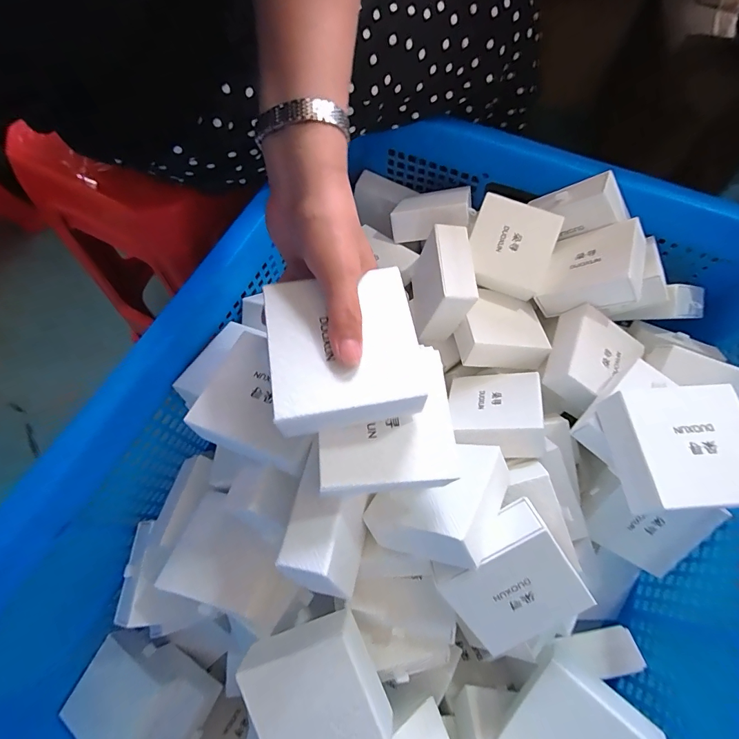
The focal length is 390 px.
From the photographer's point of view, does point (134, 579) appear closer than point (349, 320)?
No

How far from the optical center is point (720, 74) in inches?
35.34

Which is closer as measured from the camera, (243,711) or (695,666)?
(695,666)

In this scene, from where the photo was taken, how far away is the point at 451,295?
375 millimetres

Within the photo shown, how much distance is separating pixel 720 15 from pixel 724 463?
146.0cm

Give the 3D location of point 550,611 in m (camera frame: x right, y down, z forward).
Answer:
(0.139, 0.186, 0.299)

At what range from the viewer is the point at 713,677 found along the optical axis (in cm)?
30.3

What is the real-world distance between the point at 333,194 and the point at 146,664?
54.5 centimetres

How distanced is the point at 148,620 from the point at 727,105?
140.9 cm

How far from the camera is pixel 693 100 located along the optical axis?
950 millimetres

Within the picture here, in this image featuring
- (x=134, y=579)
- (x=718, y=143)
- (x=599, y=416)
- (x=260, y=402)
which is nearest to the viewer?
(x=260, y=402)

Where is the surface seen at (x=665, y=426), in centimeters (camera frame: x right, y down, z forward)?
(22.6, 4.3, 29.7)

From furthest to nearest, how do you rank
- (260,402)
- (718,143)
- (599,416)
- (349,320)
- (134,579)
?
(718,143) > (134,579) > (599,416) > (260,402) > (349,320)

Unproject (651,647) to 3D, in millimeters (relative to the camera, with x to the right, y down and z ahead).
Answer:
(272, 269, 376)

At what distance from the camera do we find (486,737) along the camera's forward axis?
0.347m

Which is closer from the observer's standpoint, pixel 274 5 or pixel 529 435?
pixel 274 5

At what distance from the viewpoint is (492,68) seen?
0.427m

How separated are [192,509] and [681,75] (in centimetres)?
142.6

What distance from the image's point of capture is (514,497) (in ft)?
1.076

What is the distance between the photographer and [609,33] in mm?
1123

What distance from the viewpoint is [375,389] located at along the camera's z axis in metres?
0.223

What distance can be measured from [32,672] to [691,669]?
0.587 metres

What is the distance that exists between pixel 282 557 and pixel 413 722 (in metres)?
0.199
